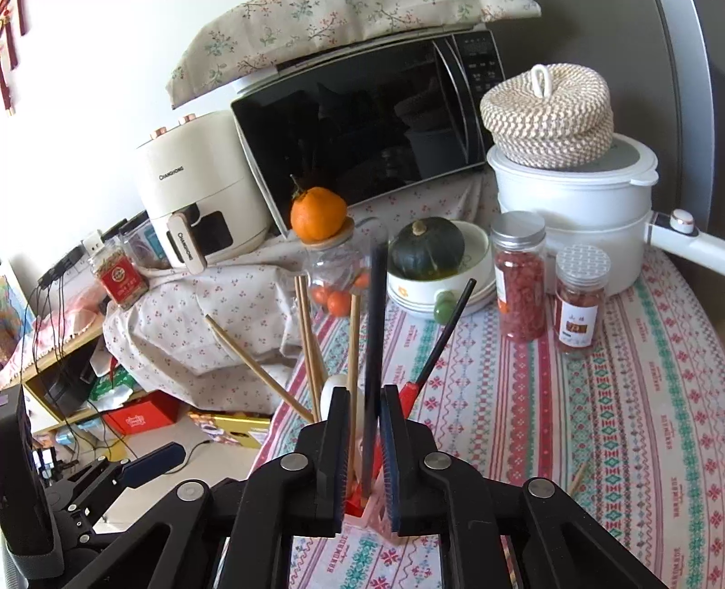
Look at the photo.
the pink holder seen at (373, 521) to pixel (390, 305) dist	13.8 in
camera depth of pixel (258, 272)	23.3 in
3D dist the white pot seen at (576, 200) to the woven basket seen at (548, 113)	3.8 in
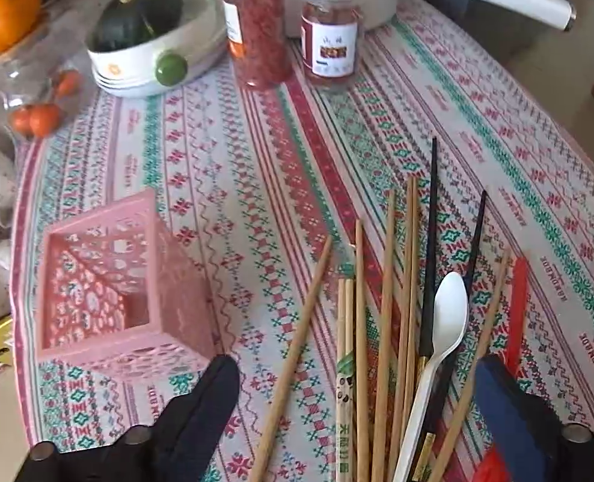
the white spoon seen at (439, 349) to the pink basket seen at (113, 290) dist	9.0 in
camera depth of pixel (581, 173)	11.2 in
3D dist pixel (131, 322) to pixel (116, 87)	10.0 in
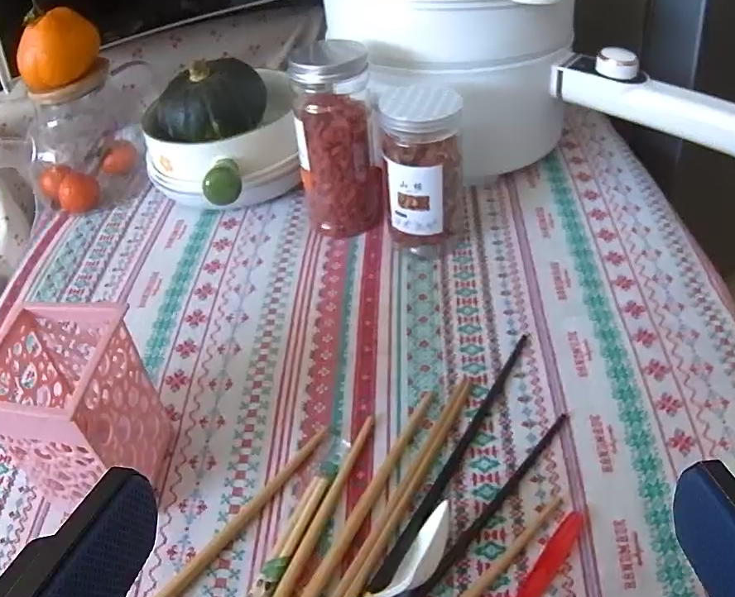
the white pot seen at (451, 58) to the tabletop seen at (624, 321) dist	9.2 in
camera depth of pixel (281, 252)	19.2 in
3D dist pixel (448, 332) to the white spoon seen at (401, 577)	7.0 in
